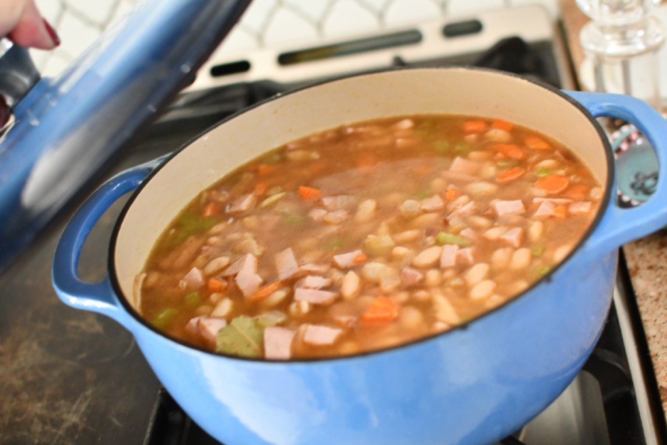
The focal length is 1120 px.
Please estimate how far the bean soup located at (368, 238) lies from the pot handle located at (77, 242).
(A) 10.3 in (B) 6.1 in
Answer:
B
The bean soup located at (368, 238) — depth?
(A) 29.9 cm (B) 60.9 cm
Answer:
B
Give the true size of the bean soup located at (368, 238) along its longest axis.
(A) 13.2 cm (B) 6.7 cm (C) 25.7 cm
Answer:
C
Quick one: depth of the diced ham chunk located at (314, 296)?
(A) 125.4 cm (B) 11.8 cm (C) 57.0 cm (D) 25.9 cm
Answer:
C
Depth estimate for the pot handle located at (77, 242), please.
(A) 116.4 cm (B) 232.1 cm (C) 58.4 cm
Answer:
C
